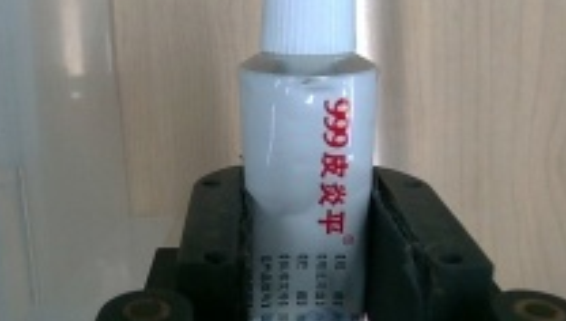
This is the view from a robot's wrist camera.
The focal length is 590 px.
What's the range from the camera to the white squeeze tube?
94 mm
